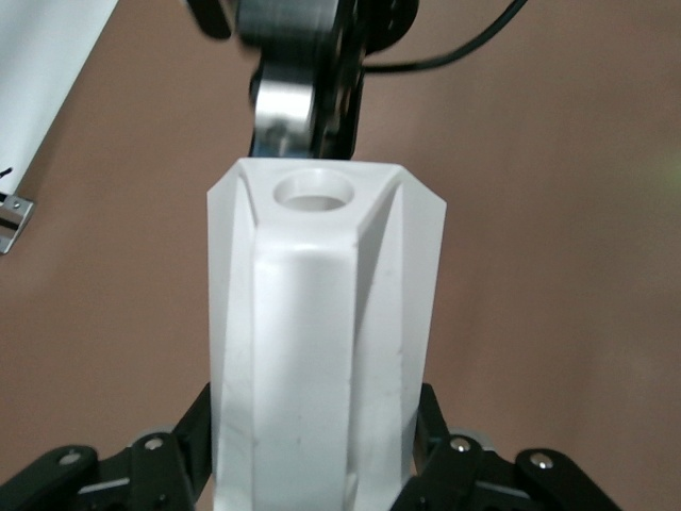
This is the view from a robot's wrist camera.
Now find how far the spot at pixel x=264, y=130 is from the cup at x=319, y=341. Answer in millimetres. Answer in JSON.
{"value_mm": 123}
Is the spot at pixel x=485, y=138 or is the cup at x=319, y=341 the farther one from the camera? Answer in JSON.
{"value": "spot at pixel x=485, y=138"}
Find the depth of the spot at pixel x=109, y=411. Answer in millimetres. Answer in JSON.
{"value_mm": 534}
Can you tell me which is farther away, the spot at pixel x=535, y=466 or the spot at pixel x=538, y=391? Answer in JSON.
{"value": "spot at pixel x=538, y=391"}
Find the distance between the spot at pixel x=83, y=383 and the camera. Answer in millimetres. Answer in JSON.
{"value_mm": 540}
Is the spot at pixel x=264, y=130 more in the foreground than the spot at pixel x=419, y=96? Answer in JSON.
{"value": true}
how far between the spot at pixel x=485, y=138 and the spot at pixel x=109, y=411
Answer in millimetres. Answer in JSON.
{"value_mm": 645}
